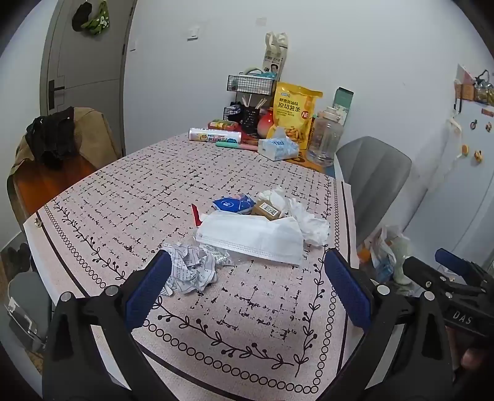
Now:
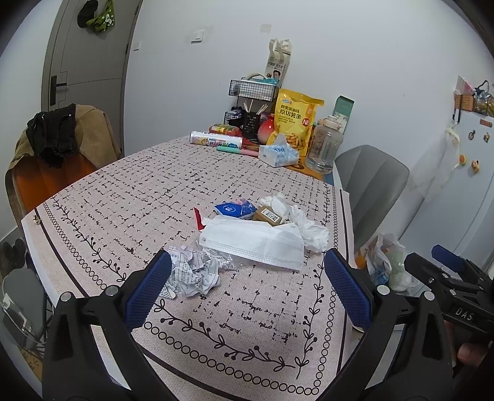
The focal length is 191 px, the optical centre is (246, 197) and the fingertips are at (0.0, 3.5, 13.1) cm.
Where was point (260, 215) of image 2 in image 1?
[259, 210]
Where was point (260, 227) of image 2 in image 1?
[258, 222]
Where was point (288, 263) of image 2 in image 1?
[287, 257]
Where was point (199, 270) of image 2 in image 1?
[196, 266]
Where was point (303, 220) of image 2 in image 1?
[302, 214]
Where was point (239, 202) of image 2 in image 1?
[238, 197]
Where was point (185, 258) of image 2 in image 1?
[180, 254]
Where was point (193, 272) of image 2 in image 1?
[188, 268]
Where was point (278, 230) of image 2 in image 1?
[276, 225]
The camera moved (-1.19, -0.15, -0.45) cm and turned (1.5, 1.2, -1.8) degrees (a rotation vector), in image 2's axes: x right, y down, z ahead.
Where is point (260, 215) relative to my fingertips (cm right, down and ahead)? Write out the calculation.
Match in image 1: (259, 210)
Lens distortion: small
With the camera's turn undone = (259, 210) rotated by (-1.5, -1.2, 1.8) degrees = (255, 215)
Disparity in x = 255 − 260 = -5 px, too small to triangulate
Depth by eye ≈ 35.4 cm
Right of the camera = (x − centre x) × depth / focal length = (260 − 246) × 35.4 / 191 = 2.6 cm
Down from the camera = (y − centre y) × depth / focal length = (215 − 197) × 35.4 / 191 = 3.3 cm
Offset = (right, down, depth) − fingertips = (2.6, 3.3, 35.4) − (0.0, 3.5, 13.1) = (2.6, -0.2, 22.3) cm
Between the fingers? no
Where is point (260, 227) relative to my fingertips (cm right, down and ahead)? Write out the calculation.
Match in image 1: (258, 222)
Lens distortion: small
With the camera's turn undone = (258, 222) rotated by (-1.5, -1.2, 1.8) degrees = (253, 227)
Disparity in x = 253 − 260 = -7 px, too small to triangulate
Depth by eye ≈ 27.7 cm
Right of the camera = (x − centre x) × depth / focal length = (260 − 246) × 27.7 / 191 = 2.0 cm
Down from the camera = (y − centre y) × depth / focal length = (227 − 197) × 27.7 / 191 = 4.4 cm
Offset = (right, down, depth) − fingertips = (2.0, 4.4, 27.7) − (0.0, 3.5, 13.1) = (2.0, 0.9, 14.6) cm
Between the fingers? no
